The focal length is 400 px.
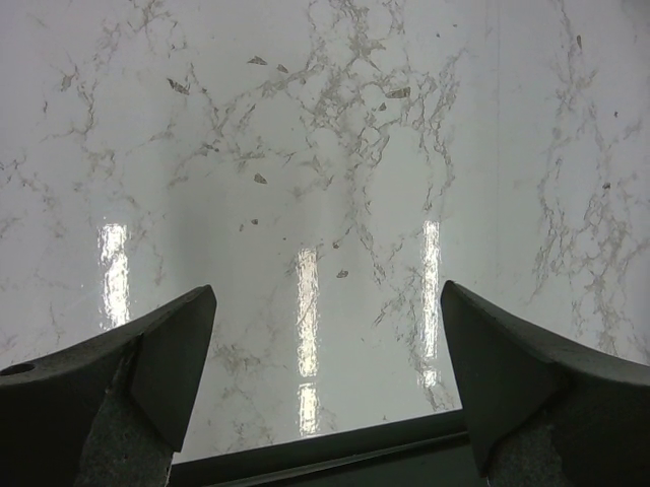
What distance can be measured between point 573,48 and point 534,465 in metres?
0.483

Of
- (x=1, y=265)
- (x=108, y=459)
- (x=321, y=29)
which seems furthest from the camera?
(x=321, y=29)

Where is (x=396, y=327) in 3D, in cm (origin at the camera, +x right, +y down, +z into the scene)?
(6.0, 7.4, 36.0)

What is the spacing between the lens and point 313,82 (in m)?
0.324

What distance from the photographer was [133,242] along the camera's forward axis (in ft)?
0.922

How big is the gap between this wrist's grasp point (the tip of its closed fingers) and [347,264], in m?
0.192

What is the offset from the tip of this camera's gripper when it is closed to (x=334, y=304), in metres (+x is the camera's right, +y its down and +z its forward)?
(0.005, 0.032, 0.188)

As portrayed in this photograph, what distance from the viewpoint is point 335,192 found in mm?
334

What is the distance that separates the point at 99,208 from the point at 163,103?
0.087 metres

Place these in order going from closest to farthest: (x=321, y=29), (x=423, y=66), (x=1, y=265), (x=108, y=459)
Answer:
(x=108, y=459) → (x=1, y=265) → (x=321, y=29) → (x=423, y=66)

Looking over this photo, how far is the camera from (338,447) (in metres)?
0.345

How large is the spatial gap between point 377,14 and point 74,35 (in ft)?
0.766

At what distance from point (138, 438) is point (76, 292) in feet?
0.727

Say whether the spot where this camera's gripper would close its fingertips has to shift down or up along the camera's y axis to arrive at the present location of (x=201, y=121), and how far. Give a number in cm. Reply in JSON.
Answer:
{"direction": "up", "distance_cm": 11.1}

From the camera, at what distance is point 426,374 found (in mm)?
373

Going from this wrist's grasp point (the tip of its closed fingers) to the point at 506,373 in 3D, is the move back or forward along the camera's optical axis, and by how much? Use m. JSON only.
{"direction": "back", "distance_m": 0.055}

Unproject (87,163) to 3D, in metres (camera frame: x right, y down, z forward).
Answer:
(-0.166, -0.055, 0.269)

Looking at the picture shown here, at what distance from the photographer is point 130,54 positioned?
0.906 feet

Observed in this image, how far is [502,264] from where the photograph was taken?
0.400m

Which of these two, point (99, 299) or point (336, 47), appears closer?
point (99, 299)

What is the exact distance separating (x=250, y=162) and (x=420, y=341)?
221 millimetres

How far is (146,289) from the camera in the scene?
0.936 feet

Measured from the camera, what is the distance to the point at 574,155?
43.1cm

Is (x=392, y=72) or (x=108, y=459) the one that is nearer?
(x=108, y=459)

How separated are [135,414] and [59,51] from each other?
0.905ft

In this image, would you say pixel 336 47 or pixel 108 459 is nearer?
pixel 108 459

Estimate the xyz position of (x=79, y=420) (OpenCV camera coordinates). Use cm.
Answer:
(-4.4, 3.1, 7.0)
